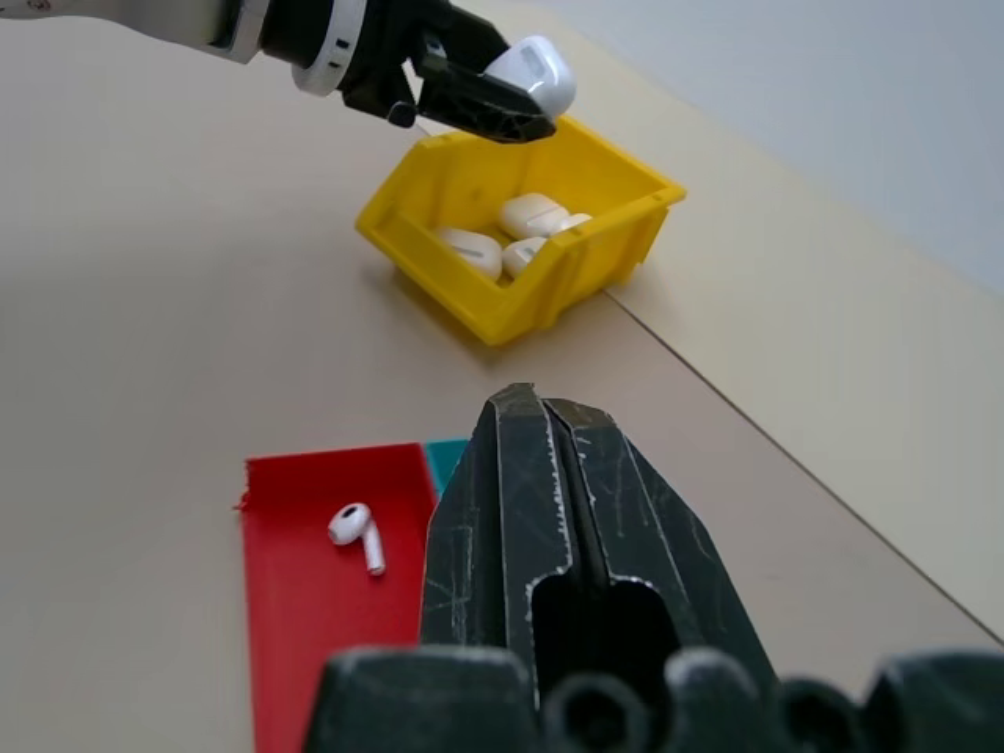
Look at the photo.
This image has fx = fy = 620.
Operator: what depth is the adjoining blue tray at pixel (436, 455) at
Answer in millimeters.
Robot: It's about 274 mm away.
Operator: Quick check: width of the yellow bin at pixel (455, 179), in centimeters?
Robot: Maybe 14.6 cm.
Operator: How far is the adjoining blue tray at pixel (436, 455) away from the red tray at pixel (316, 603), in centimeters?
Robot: It comes to 7.7 cm.
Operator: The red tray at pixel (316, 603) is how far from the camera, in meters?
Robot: About 0.239 m.
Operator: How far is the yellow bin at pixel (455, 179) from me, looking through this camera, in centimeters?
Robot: That's 39.9 cm.
